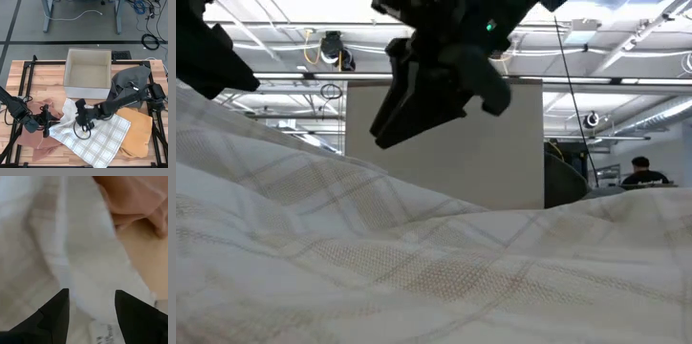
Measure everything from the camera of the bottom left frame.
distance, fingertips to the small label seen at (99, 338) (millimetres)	119
